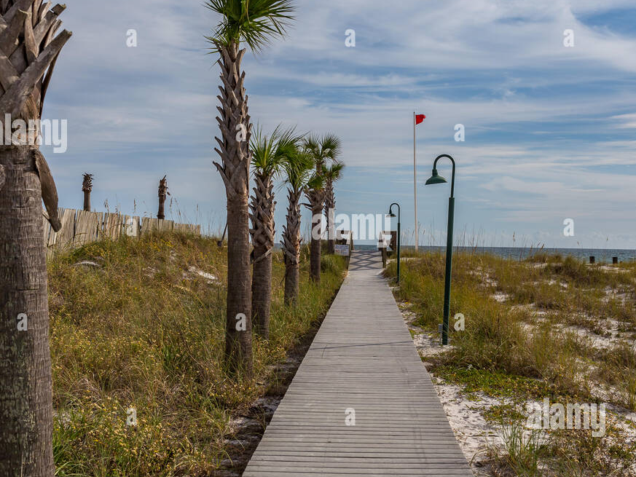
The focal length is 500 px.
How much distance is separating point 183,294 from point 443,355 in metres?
6.12

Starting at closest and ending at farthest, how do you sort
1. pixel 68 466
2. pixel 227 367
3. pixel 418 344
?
pixel 68 466
pixel 227 367
pixel 418 344

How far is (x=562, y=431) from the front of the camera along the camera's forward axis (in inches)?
214

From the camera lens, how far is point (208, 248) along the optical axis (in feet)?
64.5

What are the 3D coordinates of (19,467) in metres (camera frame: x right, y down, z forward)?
(-1.68, 1.30, 2.90)

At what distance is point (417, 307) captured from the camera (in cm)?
1391

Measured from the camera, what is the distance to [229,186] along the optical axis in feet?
24.5

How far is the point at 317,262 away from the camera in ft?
58.7

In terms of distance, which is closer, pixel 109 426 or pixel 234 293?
pixel 109 426

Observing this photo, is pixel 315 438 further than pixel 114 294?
No

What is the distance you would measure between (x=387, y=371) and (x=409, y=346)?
5.83 feet

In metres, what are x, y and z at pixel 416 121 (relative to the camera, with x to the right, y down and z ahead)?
(5.80, -6.80, 29.52)

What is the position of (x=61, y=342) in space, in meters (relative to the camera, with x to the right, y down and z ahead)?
(-3.73, 1.53, 7.55)

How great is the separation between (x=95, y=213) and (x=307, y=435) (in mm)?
14929

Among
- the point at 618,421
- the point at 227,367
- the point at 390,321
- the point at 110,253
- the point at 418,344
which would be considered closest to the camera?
the point at 618,421

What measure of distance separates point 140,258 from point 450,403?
36.0 feet

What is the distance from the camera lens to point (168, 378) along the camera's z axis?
682 cm

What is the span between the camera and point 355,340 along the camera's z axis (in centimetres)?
1011

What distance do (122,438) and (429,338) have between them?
7.33 meters

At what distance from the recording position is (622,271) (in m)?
16.4

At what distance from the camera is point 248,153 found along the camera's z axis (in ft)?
25.0

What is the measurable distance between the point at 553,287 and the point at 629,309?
2.62m

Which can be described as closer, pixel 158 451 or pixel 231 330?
pixel 158 451
